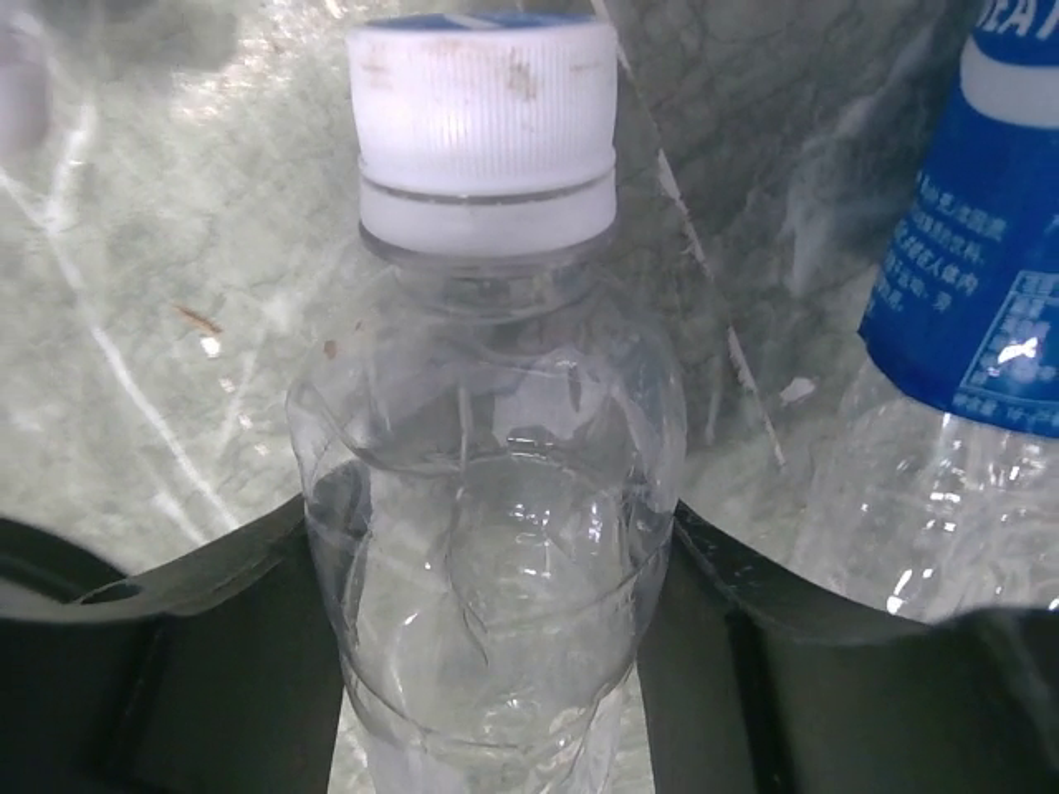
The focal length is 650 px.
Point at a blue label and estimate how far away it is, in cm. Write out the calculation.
Position in the image: (962, 318)
Edges: (959, 90), (959, 414)
Size in the image = 414 - 90 = 324 px
True size: about 4.3 cm
Distance from the camera = focal length * true size / size in the image = 650 * 4.3 / 324 = 8.6 cm
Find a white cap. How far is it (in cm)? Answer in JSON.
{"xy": [483, 111], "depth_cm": 8.7}
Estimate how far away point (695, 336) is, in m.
0.134
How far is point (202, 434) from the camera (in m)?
0.155
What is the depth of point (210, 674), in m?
0.056
